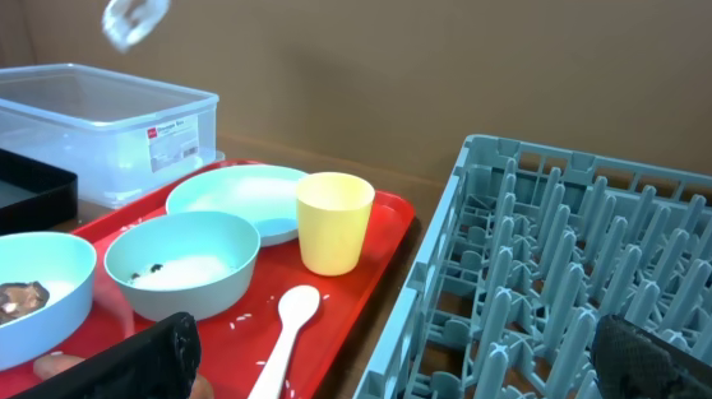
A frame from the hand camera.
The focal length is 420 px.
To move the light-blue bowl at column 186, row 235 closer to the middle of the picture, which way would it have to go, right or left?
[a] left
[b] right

[b] right

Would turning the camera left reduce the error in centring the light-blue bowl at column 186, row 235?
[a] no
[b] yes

[b] yes

